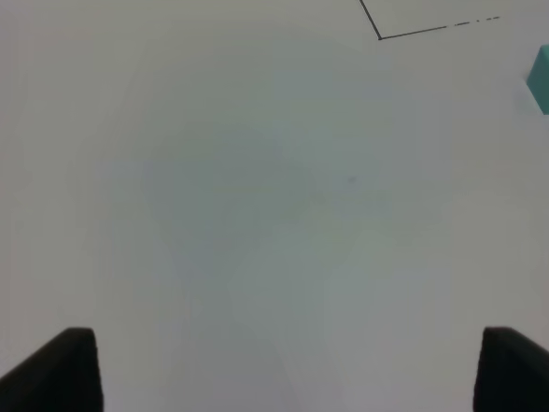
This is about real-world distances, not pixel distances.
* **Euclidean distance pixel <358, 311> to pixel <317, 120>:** 6.9 in.
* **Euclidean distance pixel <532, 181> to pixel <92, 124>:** 14.0 in.
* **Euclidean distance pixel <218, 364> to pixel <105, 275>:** 4.1 in.
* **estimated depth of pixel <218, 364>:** 14.0 in.
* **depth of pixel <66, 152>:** 18.0 in.
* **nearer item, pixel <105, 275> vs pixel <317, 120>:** Pixel <105, 275>.
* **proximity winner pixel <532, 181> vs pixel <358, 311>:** Pixel <358, 311>.
